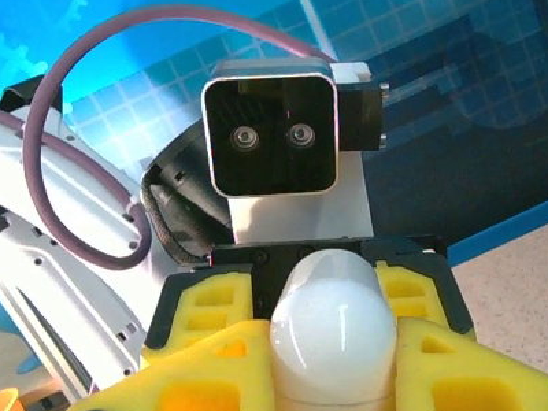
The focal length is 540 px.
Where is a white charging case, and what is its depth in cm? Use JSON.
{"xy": [329, 332], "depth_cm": 7.7}
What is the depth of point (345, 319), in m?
0.08
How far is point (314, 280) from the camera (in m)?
0.09
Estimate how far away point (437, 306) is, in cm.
14.5
